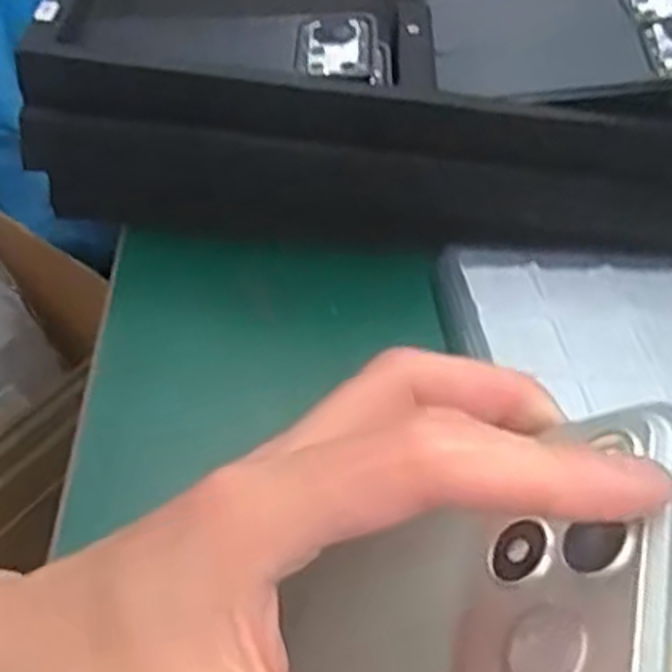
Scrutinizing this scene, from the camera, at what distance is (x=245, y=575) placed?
0.175 m

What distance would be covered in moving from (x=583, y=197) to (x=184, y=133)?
224 millimetres

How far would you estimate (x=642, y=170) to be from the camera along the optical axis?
49.7 centimetres

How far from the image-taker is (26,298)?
3.221ft

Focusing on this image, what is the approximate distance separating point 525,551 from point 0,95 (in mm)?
991

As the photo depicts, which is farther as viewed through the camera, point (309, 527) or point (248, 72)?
point (248, 72)

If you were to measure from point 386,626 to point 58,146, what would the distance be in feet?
1.155

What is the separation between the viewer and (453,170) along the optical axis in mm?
495

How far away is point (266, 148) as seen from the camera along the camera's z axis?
0.486 meters

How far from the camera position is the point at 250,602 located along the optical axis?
177 millimetres

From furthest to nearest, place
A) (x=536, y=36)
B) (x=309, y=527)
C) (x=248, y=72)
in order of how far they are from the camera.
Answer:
(x=536, y=36), (x=248, y=72), (x=309, y=527)

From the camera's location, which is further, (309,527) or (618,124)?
(618,124)

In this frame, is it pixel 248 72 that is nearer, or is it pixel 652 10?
pixel 248 72

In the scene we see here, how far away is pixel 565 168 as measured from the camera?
19.59 inches

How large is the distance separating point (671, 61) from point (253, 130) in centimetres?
22.3

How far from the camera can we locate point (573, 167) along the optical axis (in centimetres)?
49.7

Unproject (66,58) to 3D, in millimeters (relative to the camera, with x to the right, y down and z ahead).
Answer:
(-144, -148, 453)

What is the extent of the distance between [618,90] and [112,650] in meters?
0.401

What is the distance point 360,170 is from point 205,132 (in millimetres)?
89

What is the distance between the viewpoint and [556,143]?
1.598ft

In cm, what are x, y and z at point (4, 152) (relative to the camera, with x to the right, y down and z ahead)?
(-41.7, -23.0, 106.6)

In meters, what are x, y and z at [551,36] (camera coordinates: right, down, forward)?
(0.124, -0.175, 0.523)

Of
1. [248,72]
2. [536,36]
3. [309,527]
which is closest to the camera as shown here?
[309,527]
